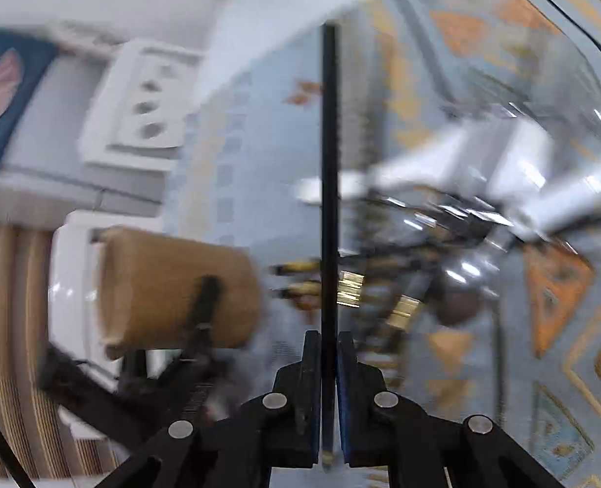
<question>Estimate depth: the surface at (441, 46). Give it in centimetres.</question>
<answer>Maybe 18.4 cm.</answer>
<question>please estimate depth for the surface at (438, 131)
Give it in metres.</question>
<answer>It's 0.174 m away.</answer>
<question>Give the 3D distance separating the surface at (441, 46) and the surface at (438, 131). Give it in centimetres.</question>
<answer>Somewhere around 8.7 cm.</answer>
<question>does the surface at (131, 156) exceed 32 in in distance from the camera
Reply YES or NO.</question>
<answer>NO</answer>
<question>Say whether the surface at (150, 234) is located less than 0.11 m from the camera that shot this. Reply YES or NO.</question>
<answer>NO</answer>
